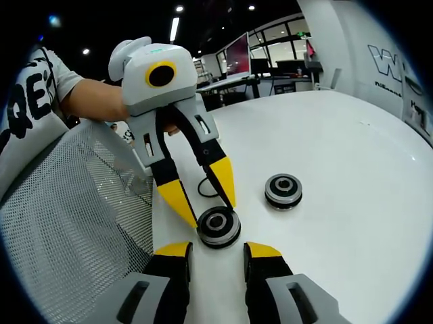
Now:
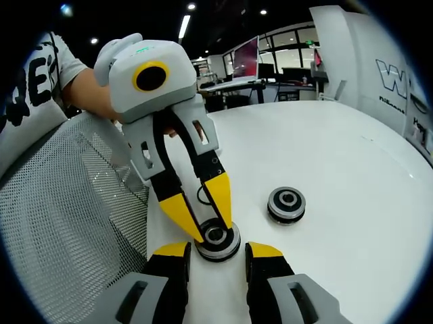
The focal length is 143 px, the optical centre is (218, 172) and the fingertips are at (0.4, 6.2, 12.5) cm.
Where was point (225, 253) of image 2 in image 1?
[225, 238]
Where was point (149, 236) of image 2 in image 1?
[154, 235]
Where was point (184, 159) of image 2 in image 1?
[185, 157]
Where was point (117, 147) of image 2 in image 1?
[120, 153]
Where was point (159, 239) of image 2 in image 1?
[163, 236]
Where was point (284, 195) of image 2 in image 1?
[280, 181]
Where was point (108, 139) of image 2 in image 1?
[111, 145]
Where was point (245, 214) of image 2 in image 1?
[244, 202]
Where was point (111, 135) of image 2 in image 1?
[113, 141]
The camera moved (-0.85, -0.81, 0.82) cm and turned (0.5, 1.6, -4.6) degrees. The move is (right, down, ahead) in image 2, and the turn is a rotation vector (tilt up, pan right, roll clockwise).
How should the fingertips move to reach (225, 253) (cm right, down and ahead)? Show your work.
Match in image 1: (225, 238)
Lens distortion: too large to triangulate
Depth by eye ≈ 10.6 cm
Right of the camera ≈ 0.6 cm
Down from the camera ≈ 6.8 cm
Offset = (right, down, depth) - fingertips = (0.6, 6.8, 10.6) - (0.4, 6.2, 12.5) = (0.2, 0.6, -1.9) cm
If I closed now, would that point be between the fingertips? yes
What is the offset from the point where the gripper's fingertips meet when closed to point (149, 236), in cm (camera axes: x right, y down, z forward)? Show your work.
Match in image 1: (154, 235)
Lens distortion: too large to triangulate
Depth by eye ≈ 14.4 cm
Right of the camera ≈ -8.3 cm
Down from the camera ≈ 7.7 cm
Offset = (right, down, depth) - fingertips = (-8.3, 7.7, 14.4) - (0.4, 6.2, 12.5) = (-8.7, 1.5, 1.9) cm
If I closed now, would that point be between the fingertips? no
